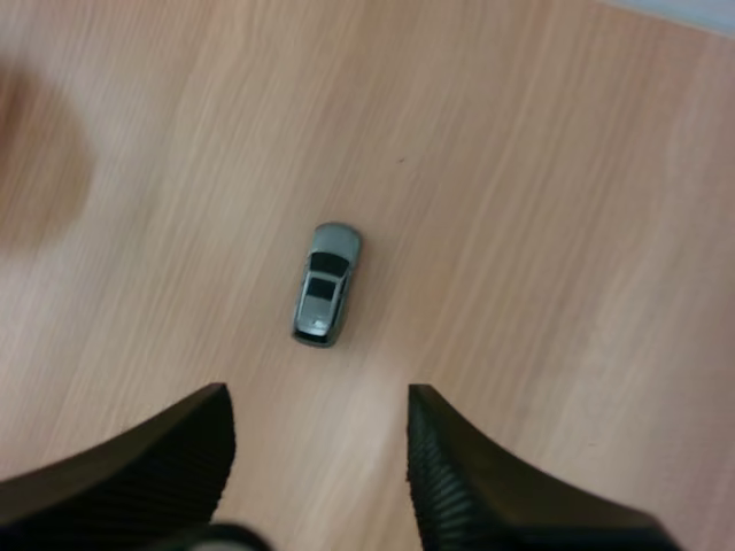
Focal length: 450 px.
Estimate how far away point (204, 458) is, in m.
0.107
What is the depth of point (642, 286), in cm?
23.4
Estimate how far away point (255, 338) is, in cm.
25.7
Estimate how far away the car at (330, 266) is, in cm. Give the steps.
Physical size ≈ 6.7 cm
Opposite edges: (310, 345), (341, 223)
Size in the image = √((341 - 310)² + (345 - 223)²) = 126 px
Distance from the camera = focal length · physical size / size in the image = 450 · 6.7 / 126 = 23.9 cm
